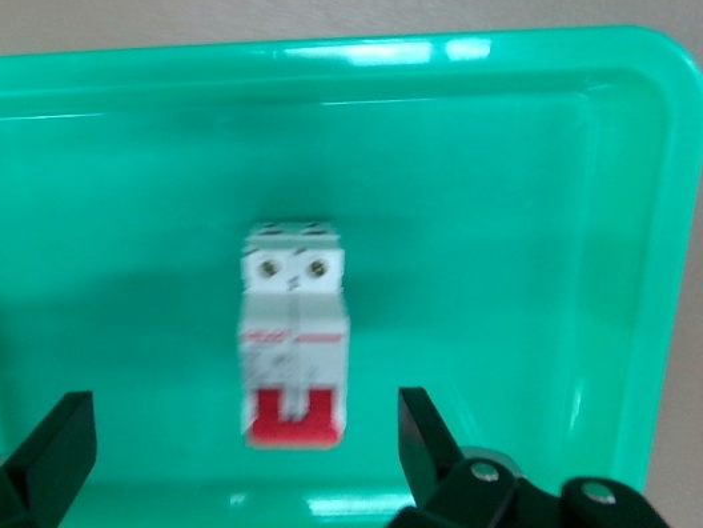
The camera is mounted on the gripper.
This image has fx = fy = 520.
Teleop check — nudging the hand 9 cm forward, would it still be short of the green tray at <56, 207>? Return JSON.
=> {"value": false}
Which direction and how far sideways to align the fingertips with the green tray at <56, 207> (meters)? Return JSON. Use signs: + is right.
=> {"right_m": -0.088}
